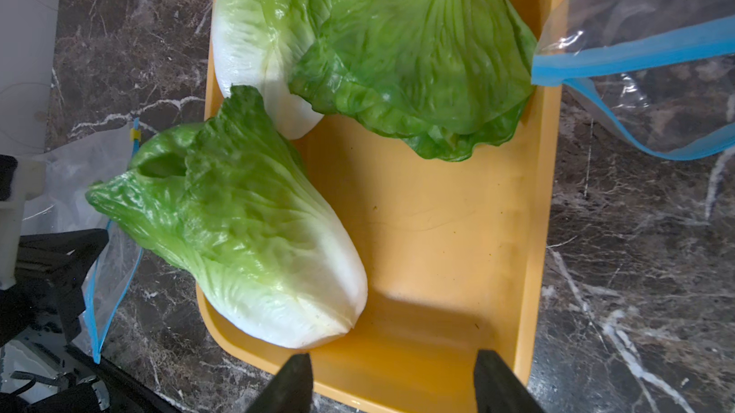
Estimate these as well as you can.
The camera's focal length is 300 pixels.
Prompt: to point at the bag at column 685, row 40 how must the gripper move in left right and up down
a. 0.10m to the left, 0.09m up b. 0.10m to the right, 0.09m up c. 0.10m to the right, 0.09m down d. 0.10m to the left, 0.09m down
Response: b. 0.10m to the right, 0.09m up

Prompt: Fingertips to the yellow tray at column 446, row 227, what's the distance?
a. 0.09m b. 0.26m c. 0.15m
Response: c. 0.15m

Prompt: Can you tell how far the bag at column 685, row 40 is from the camera?
a. 0.06m b. 0.11m
Response: b. 0.11m

